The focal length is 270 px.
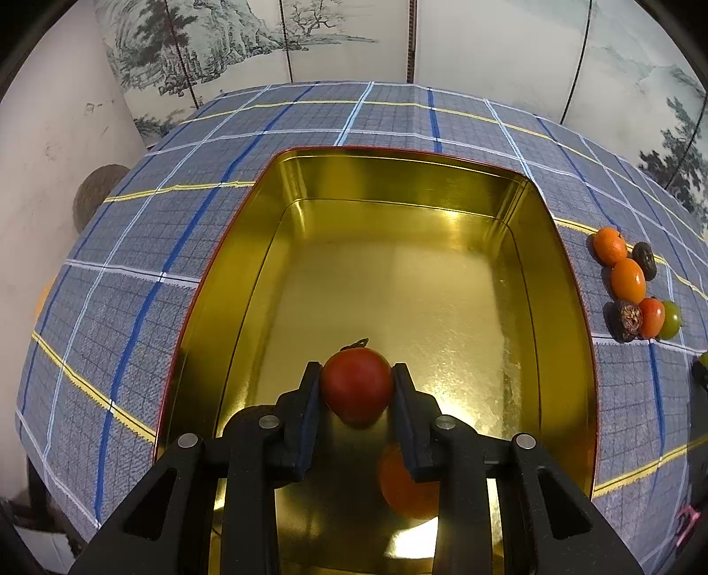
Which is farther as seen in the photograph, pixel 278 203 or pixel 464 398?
pixel 278 203

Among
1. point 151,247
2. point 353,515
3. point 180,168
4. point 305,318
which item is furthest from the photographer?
point 180,168

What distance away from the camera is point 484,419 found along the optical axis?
0.120m

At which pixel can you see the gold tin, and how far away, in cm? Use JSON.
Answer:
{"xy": [398, 177], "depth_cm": 17.0}

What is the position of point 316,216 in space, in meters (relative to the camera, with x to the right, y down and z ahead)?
(-0.028, -0.059, 0.188)

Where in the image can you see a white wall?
[49,168]

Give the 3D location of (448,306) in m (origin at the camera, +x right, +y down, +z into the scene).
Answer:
(0.055, 0.004, 0.153)

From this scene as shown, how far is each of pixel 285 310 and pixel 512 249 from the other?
160 millimetres

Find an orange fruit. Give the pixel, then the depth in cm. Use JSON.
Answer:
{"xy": [405, 491], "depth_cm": 8.5}

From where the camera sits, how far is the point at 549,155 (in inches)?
9.96

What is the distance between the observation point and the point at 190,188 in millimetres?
228

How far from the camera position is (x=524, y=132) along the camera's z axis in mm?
282

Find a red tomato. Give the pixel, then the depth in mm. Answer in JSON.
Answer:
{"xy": [356, 384], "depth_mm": 100}

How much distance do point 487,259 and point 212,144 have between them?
0.344 m

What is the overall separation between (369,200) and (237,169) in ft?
0.491

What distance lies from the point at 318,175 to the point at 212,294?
0.363ft

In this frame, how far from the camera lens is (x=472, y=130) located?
269 mm

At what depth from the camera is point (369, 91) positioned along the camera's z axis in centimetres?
34.0

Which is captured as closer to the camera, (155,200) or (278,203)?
(278,203)

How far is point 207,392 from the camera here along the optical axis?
0.112 metres

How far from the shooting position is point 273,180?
0.514ft
